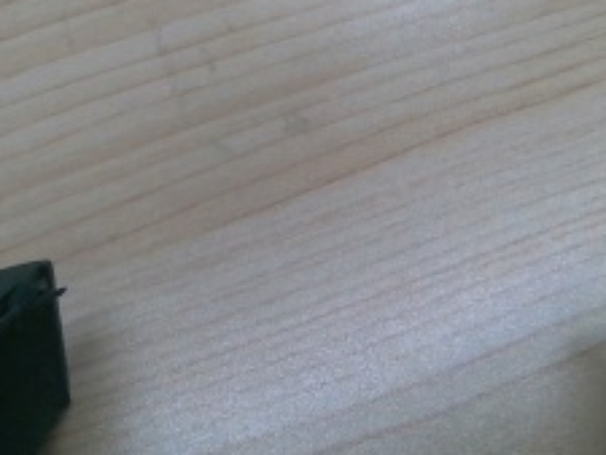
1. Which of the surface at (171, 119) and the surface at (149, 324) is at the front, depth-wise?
surface at (149, 324)
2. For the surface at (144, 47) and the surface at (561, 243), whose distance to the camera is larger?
surface at (144, 47)
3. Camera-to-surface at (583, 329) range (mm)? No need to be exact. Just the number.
102
